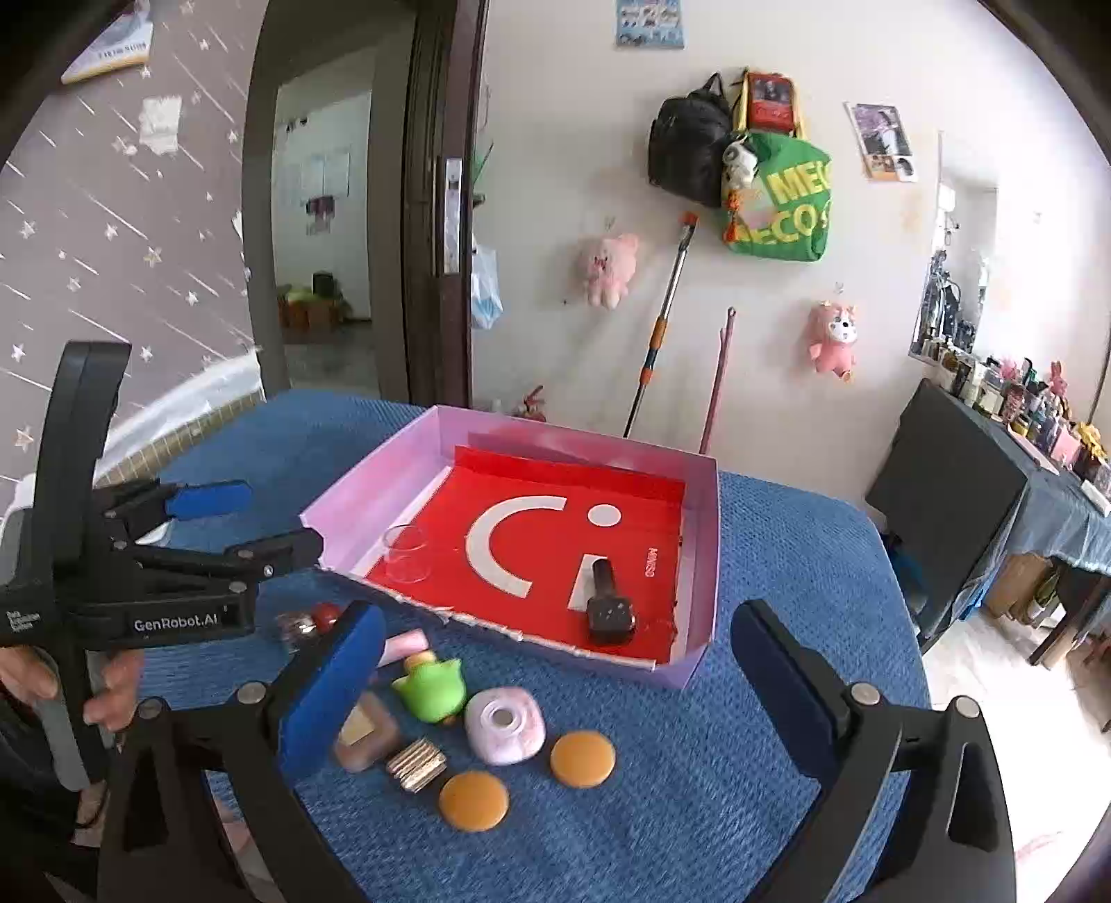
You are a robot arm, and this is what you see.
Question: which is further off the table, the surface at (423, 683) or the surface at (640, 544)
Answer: the surface at (423, 683)

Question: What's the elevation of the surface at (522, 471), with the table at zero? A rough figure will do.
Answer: approx. 16 mm

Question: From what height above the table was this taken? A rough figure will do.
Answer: approx. 270 mm

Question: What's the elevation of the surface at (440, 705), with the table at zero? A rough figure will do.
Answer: approx. 23 mm

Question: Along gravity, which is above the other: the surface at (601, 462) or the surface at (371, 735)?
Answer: the surface at (601, 462)

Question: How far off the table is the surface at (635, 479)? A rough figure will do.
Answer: approx. 28 mm

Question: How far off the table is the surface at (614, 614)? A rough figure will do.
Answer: approx. 21 mm

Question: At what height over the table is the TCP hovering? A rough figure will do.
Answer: approx. 167 mm

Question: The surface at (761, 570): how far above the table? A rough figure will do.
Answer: approx. 0 mm

